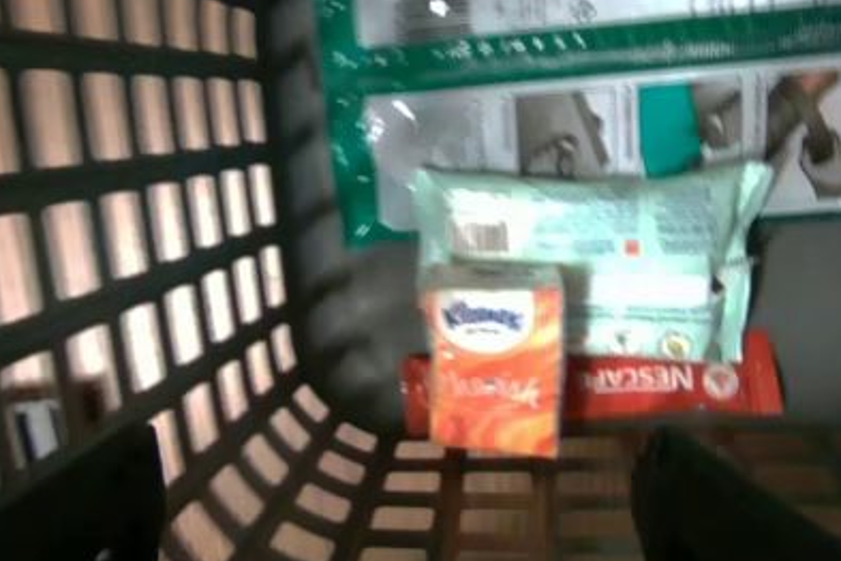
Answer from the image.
Which way, left or right, should the small orange tissue pack be dragged across the image to reach the basket at [71, 249]?
(A) left
(B) right
(A)
Compared to the basket at [71, 249], is the pale white-green packet more to the left or to the right in this photo?
(A) left
(B) right
(B)
Does 8 cm of forward motion overshoot the pale white-green packet, in terms of where the gripper's fingertips end up?
(A) No
(B) Yes
(A)
